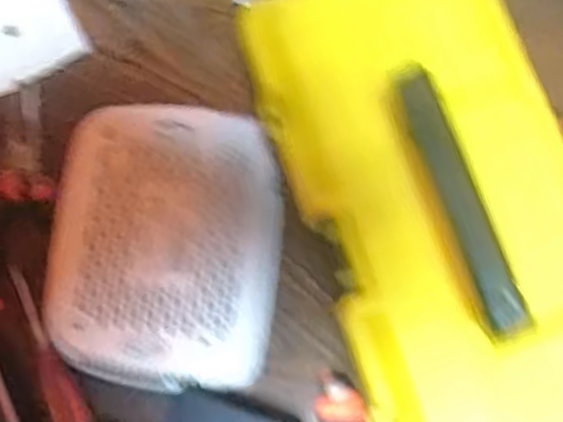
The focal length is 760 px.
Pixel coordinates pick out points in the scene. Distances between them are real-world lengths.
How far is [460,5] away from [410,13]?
0.03m

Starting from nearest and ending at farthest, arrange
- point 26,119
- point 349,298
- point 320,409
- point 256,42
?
point 349,298
point 256,42
point 320,409
point 26,119

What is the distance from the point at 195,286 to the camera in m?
0.45

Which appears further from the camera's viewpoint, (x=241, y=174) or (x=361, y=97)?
(x=241, y=174)

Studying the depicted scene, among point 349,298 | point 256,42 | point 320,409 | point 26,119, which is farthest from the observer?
point 26,119

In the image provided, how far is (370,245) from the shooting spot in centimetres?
35.5

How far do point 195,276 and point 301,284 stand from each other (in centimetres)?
7.3

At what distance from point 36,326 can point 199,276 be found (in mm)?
113

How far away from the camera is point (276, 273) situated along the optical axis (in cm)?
46.3

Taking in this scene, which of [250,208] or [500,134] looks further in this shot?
[250,208]

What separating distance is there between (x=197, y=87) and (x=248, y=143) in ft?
0.24

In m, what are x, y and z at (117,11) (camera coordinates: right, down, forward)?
(-0.120, -0.146, 0.550)

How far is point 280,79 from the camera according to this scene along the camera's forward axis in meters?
0.39

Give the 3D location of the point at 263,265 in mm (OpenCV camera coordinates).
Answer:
(-11, 33, 456)

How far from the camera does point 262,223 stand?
0.46 m

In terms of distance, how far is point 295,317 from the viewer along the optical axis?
18.81 inches

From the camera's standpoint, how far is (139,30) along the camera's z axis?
54.8cm

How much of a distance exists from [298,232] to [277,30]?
13.9 cm

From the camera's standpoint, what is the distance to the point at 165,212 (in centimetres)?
45.5

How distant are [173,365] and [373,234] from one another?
0.16 metres

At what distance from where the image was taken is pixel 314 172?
395 millimetres

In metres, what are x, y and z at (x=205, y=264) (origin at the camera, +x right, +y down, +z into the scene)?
(-0.045, 0.032, 0.449)

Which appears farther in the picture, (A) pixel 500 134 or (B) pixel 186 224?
(B) pixel 186 224
